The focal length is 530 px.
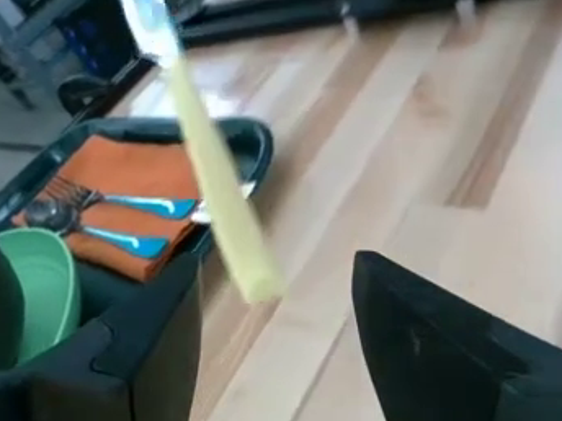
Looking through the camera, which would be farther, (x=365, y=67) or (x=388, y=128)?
(x=365, y=67)

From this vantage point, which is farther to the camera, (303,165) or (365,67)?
(365,67)

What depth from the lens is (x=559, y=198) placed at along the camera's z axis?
27.7 cm

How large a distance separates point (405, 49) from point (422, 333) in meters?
0.399

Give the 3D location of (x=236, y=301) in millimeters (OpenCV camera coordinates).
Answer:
(-28, 55, 325)

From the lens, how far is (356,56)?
0.467 m

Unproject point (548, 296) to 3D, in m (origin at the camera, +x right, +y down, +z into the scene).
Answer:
(0.117, 0.037, 0.245)

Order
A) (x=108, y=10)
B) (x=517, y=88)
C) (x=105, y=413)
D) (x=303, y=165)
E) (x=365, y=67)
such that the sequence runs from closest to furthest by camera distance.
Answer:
(x=105, y=413)
(x=517, y=88)
(x=303, y=165)
(x=365, y=67)
(x=108, y=10)

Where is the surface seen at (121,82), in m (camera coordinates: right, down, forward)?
(-0.204, -0.164, 0.652)

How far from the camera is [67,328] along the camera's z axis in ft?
1.022

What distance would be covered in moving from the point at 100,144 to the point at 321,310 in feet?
1.113

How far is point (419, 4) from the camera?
443mm

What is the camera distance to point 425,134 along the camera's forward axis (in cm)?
35.5

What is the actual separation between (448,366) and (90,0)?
131.97 inches

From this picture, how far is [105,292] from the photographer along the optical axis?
0.386 metres

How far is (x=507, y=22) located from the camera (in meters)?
0.402

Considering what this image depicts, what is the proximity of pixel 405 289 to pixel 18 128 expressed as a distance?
3903 mm

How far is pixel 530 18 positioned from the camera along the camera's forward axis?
392 millimetres

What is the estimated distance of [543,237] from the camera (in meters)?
0.266

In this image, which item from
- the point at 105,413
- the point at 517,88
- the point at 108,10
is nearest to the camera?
the point at 105,413

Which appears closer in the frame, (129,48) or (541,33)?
(541,33)

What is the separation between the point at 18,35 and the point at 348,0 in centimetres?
310.5

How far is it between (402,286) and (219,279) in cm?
26.3
